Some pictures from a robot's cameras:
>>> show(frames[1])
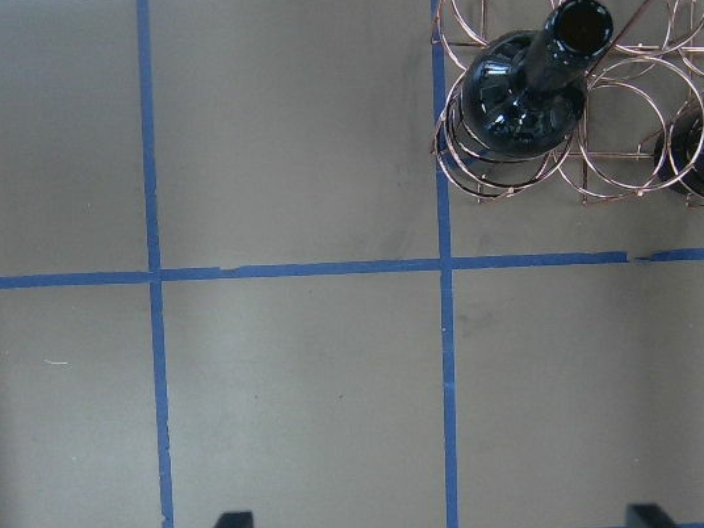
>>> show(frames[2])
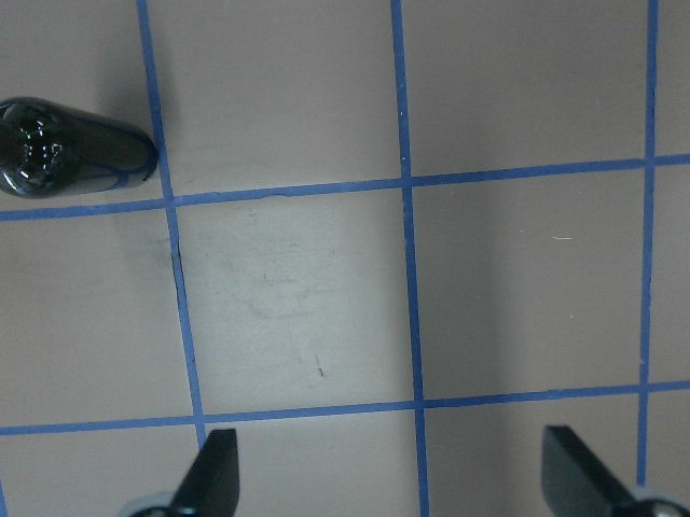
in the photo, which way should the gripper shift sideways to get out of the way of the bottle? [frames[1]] left
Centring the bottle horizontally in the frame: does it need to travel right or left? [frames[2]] right
